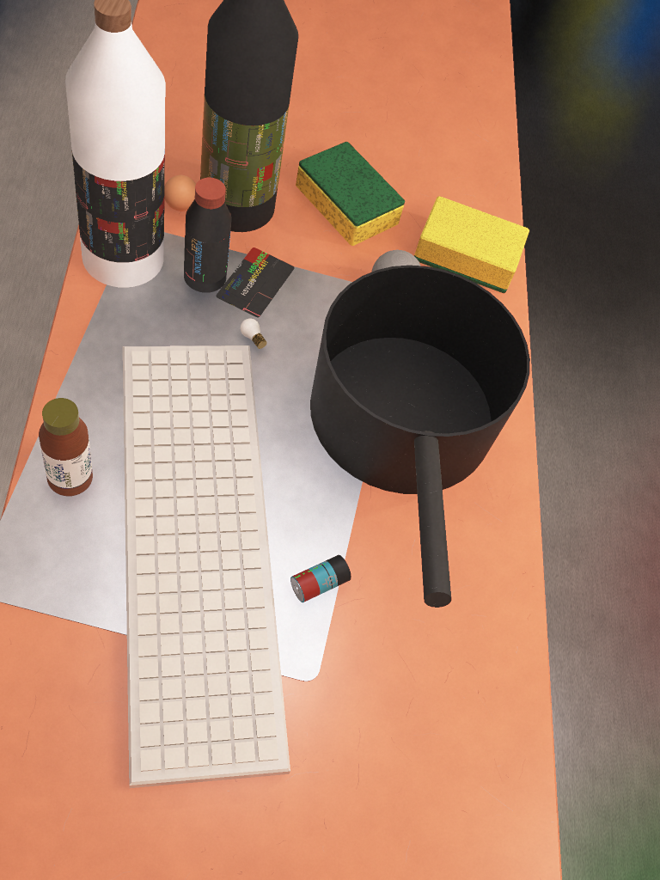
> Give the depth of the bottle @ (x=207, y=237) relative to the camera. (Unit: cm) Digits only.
100.8
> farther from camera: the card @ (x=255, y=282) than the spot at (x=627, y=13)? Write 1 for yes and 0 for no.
0
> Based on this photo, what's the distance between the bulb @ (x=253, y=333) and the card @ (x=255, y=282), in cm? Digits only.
8.4
